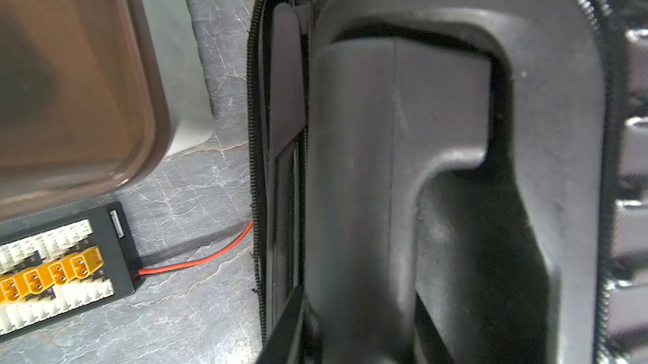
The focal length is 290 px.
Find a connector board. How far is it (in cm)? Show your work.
Pixel: (56, 271)
Edges: (13, 235), (42, 325)
Apparent size = sqrt((42 - 13)**2 + (325 - 235)**2) = 95 px
Real size ~ 6.4 cm
Distance from the camera = focal length * real size / apparent size = 290 * 6.4 / 95 = 19.5 cm
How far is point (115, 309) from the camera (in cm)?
22.9
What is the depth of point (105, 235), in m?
0.212
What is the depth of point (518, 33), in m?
0.063
